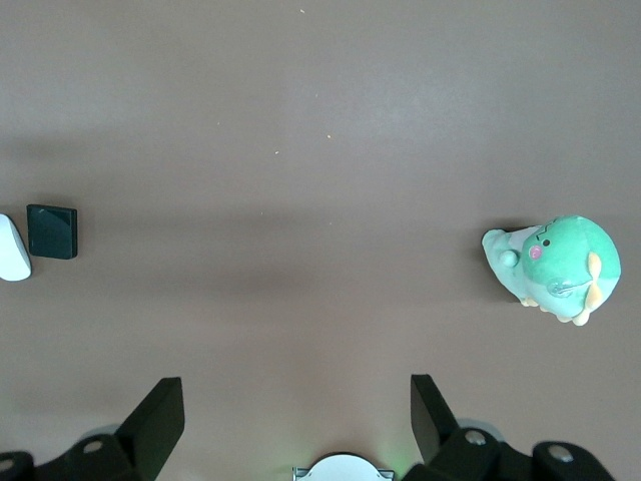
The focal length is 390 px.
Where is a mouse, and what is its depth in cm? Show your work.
Pixel: (11, 249)
Edges: (16, 227), (16, 281)
Apparent span = 281 - 227 = 54 px
True span ≈ 9.1 cm
Depth = focal length × true span / apparent span = 390 × 9.1 / 54 = 65.7 cm
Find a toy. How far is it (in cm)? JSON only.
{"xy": [553, 268], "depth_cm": 45.0}
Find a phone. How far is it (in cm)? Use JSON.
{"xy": [51, 231], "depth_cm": 61.6}
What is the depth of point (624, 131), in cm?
56.6
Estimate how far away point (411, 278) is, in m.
0.628
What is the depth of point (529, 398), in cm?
66.6
